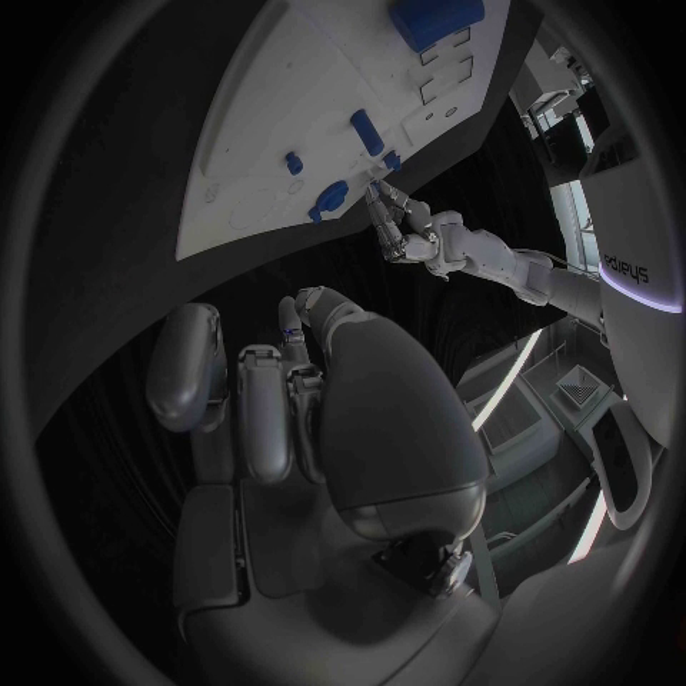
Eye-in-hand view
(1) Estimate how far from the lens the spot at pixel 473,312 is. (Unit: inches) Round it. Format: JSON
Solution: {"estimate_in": 50}
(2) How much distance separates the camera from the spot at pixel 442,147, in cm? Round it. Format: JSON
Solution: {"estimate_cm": 34}
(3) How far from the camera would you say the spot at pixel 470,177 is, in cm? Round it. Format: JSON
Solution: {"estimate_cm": 87}
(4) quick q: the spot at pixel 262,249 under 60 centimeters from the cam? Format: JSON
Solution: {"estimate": true}
